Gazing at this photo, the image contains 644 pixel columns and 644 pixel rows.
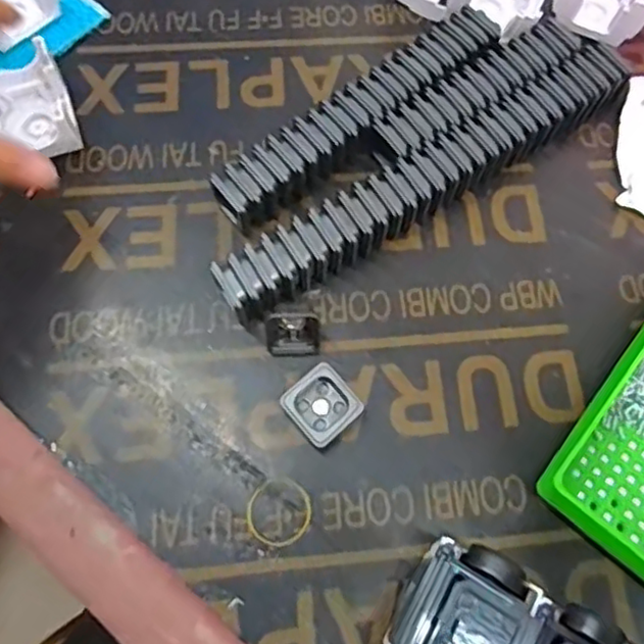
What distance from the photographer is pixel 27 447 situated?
0.315 m

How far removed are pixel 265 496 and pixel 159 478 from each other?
5.0cm

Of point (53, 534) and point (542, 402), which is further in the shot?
point (542, 402)

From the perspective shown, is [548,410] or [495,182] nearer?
[548,410]

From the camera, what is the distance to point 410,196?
335mm

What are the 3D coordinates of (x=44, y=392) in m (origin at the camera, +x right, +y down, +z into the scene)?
(-0.134, 0.033, 0.328)

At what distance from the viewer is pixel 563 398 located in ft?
1.079

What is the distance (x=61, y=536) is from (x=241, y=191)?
17.7 cm

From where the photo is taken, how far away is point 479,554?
0.890ft

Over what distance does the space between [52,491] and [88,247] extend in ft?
0.407

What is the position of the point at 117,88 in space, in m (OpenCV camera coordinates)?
(-0.121, -0.139, 0.384)

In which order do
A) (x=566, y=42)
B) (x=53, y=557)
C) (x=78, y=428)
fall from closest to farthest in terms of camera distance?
(x=53, y=557), (x=78, y=428), (x=566, y=42)

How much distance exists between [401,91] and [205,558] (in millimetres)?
256

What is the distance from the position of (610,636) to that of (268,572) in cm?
14.2

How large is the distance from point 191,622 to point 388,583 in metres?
0.086

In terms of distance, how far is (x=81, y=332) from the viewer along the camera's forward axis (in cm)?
33.9

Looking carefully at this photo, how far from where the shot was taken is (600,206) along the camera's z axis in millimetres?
363

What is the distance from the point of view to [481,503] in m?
0.314

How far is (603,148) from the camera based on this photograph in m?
0.374

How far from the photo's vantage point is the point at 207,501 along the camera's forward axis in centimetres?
31.5

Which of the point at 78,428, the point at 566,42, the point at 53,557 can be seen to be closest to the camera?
the point at 53,557

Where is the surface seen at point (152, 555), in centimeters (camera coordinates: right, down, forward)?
(-7.3, 10.0, 29.8)
